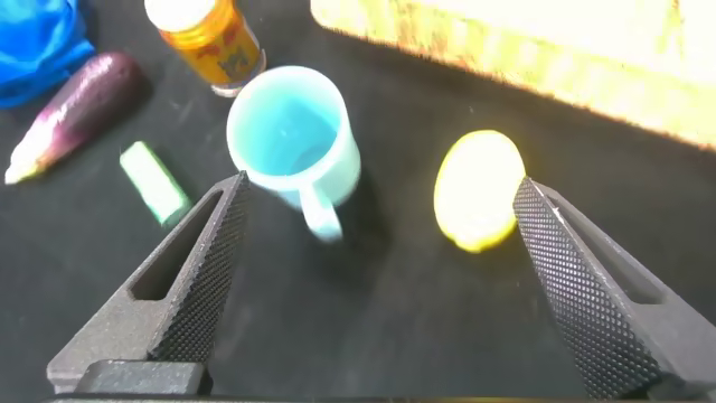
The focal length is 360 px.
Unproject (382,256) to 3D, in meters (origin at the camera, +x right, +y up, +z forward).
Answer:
(0.021, -0.041, 0.290)

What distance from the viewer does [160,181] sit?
0.321 m

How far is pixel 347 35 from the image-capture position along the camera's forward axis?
34.6cm

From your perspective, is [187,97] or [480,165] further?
[187,97]

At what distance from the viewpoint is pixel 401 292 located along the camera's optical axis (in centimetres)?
28.0

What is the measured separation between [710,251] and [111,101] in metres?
0.512

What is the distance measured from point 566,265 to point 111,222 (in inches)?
14.53

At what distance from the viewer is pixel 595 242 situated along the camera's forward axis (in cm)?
9.4

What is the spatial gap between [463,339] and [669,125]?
22.5cm

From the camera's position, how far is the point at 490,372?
10.13 inches

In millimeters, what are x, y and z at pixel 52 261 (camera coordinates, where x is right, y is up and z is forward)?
(-282, -52, 333)

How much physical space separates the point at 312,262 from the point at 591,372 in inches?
9.06

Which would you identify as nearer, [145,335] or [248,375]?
[145,335]

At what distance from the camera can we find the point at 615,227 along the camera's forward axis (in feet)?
0.890

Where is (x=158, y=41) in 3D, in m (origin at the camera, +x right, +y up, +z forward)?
(-0.209, 0.173, 0.381)

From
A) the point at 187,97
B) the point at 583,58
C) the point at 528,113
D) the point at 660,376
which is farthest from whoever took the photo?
the point at 187,97

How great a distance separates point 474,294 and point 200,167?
26.1 cm

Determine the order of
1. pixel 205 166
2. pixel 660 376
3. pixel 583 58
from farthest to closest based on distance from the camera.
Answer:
1. pixel 205 166
2. pixel 583 58
3. pixel 660 376

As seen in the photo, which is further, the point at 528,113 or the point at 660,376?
the point at 528,113

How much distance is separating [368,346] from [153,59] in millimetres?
354

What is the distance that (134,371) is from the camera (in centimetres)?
6.2

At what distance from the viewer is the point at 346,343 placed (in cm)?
27.3

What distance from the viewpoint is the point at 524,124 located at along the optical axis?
30.0cm
